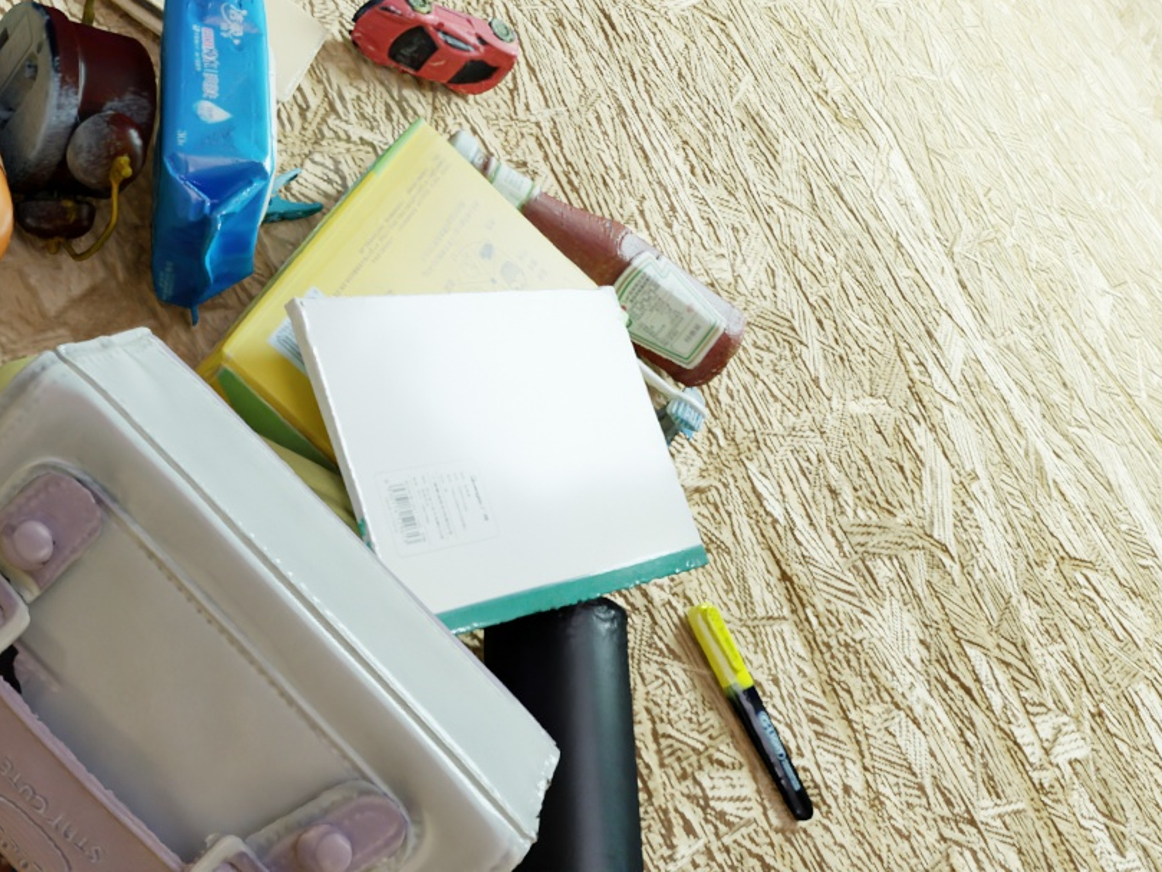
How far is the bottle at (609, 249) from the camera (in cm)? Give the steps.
Edges: (450, 140), (737, 351)
True span ≈ 20.6 cm
Span in the image = sqrt((737 - 450)^2 + (351 - 140)^2) = 356 px
Focal length ≈ 1320 px
Depth = focal length * true span / span in the image = 1320 * 20.6 / 356 = 76.4 cm
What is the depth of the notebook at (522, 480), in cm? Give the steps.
Edges: (450, 293), (555, 609)
True span ≈ 14.9 cm
Span in the image = sqrt((555 - 450)^2 + (609 - 293)^2) = 333 px
Depth = focal length * true span / span in the image = 1320 * 14.9 / 333 = 59.1 cm
